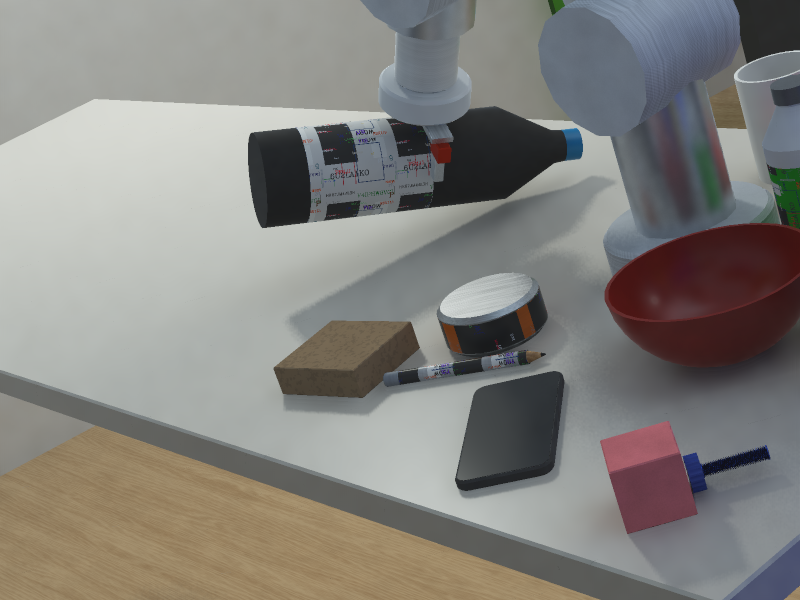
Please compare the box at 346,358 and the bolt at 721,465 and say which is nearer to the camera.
The bolt is the nearer one.
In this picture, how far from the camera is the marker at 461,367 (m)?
Roughly 1.37 m.
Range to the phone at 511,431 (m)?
Approximately 1.25 m.
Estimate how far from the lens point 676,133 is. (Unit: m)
Roughly 1.37 m.
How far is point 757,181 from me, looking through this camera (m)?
Point 757,181 sits about 1.55 m away.
